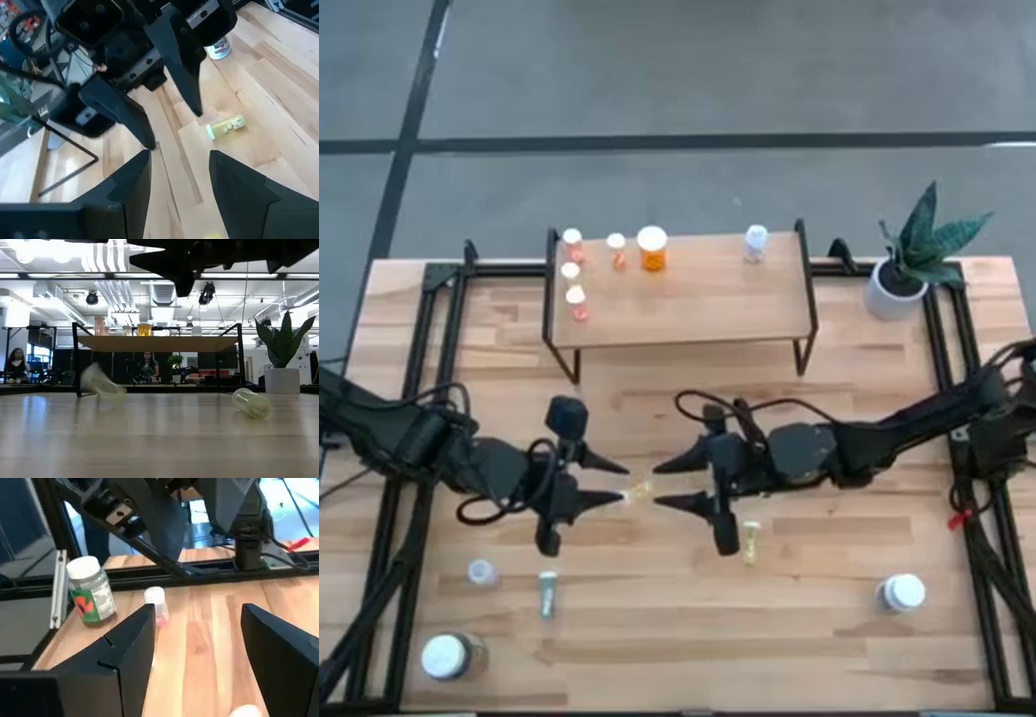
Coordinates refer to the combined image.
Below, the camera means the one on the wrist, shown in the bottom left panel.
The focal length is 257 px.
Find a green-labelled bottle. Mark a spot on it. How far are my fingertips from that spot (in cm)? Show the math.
Where the fingertips would meet: pixel (205, 615), depth ≈ 10.9 cm
Green-labelled bottle: pixel (89, 591), depth ≈ 41.0 cm
Forward = object depth − fingertip depth = 41.0 − 10.9 = 30.1 cm
Right of the fingertips ≈ -15.5 cm
Down from the fingertips ≈ 1.2 cm
Straight-line distance = √(forward² + right² + down²) = √(30.1² + (-15.5)² + 1.2²) = 33.9 cm
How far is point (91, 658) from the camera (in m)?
0.061
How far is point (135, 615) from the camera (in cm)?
9.2
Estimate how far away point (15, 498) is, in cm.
313.4
